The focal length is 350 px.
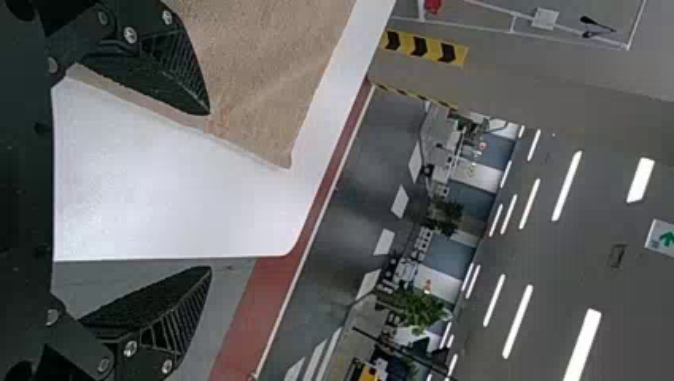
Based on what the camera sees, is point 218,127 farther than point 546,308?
No

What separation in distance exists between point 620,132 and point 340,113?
2493 mm

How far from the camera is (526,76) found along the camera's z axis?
2.09 meters

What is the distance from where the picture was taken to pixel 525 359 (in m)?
4.78

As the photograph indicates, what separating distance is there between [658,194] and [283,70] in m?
4.04

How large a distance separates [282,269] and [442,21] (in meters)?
2.27

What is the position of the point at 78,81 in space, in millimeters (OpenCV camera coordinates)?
(-178, -73, 231)

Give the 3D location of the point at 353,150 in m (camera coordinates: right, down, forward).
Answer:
(0.116, -0.397, 3.512)

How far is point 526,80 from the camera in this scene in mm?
2124

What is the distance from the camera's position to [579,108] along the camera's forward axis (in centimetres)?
219.3

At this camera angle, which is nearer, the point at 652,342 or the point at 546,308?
the point at 652,342

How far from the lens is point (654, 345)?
8.190ft

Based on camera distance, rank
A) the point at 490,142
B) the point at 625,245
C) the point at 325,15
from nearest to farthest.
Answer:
the point at 325,15 < the point at 625,245 < the point at 490,142

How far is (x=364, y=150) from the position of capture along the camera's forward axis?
3.85m

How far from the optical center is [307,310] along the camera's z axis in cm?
399.4

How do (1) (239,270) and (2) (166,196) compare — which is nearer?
(2) (166,196)

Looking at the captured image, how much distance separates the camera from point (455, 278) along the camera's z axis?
1429.9 centimetres

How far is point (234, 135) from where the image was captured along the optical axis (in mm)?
389

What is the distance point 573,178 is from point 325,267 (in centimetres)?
463.3

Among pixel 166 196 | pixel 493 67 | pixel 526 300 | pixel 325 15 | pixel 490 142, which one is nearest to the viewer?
pixel 166 196

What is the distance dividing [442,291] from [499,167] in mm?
5611

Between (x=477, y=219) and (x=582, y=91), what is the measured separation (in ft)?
42.90

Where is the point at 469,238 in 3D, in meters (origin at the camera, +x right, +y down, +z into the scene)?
(5.302, 2.078, 14.328)
